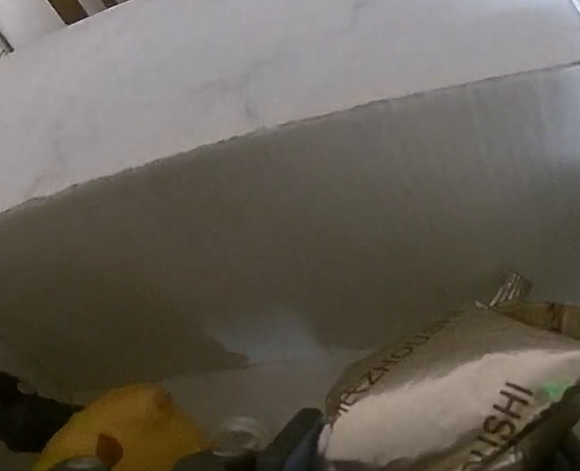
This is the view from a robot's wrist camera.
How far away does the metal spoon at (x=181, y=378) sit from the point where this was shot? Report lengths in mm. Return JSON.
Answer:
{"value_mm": null}
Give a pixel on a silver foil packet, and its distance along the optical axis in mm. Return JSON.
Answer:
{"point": [444, 443], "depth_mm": 109}
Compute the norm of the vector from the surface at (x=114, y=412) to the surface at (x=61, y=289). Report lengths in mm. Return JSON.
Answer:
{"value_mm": 52}
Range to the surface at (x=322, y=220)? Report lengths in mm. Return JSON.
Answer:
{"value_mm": 187}
